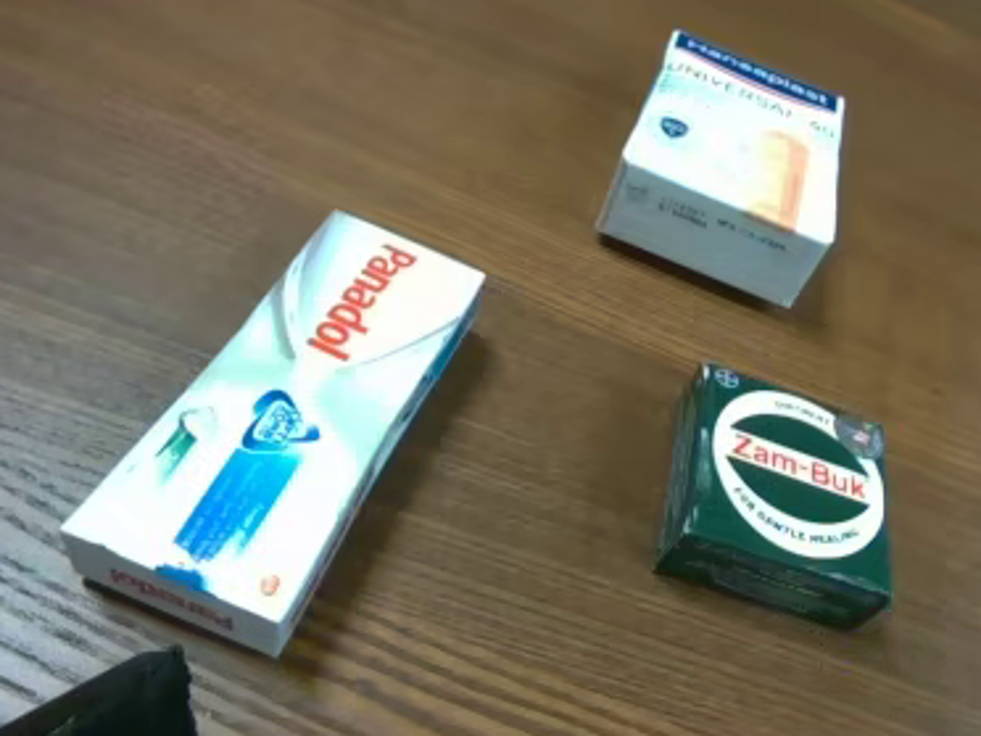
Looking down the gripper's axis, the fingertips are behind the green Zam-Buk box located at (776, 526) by 0.122 m.
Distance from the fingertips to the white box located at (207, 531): 0.122 m.
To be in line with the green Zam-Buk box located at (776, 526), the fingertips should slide 0.045 m to the right.
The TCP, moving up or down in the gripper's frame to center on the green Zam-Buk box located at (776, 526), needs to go 0.062 m down.
